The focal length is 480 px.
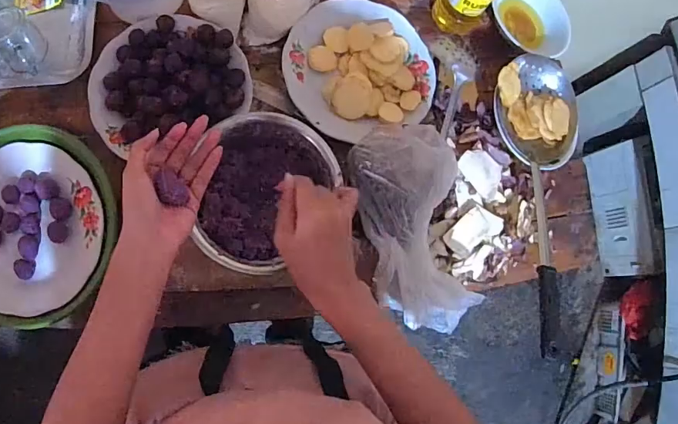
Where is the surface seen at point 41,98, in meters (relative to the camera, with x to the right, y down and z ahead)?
(-0.400, -0.150, 0.539)

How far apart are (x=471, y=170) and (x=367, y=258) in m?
0.184

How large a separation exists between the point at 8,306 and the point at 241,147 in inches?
13.51

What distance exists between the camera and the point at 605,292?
1635 millimetres

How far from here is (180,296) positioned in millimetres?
565

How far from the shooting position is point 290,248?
0.410 m

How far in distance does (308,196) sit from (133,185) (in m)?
0.157

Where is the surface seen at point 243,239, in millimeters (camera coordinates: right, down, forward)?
(-108, 32, 533)

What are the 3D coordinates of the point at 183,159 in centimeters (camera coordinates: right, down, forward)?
(-14.9, -5.0, 43.8)

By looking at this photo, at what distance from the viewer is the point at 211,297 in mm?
567

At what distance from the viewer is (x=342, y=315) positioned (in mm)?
406

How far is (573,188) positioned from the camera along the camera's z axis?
732 mm

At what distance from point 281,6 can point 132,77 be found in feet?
0.707

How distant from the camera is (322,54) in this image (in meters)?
0.621

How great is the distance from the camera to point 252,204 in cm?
54.6

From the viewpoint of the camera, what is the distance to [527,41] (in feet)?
2.326
